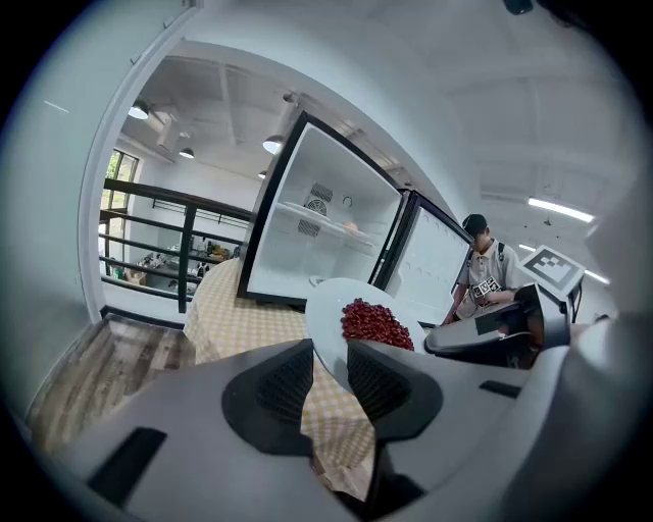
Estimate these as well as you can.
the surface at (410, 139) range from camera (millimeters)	1370
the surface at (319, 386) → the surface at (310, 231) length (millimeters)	504
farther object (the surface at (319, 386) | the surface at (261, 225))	surface at (261, 225)
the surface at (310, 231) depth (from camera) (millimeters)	596
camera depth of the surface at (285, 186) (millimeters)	488
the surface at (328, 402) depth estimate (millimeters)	204
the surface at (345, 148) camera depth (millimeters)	336
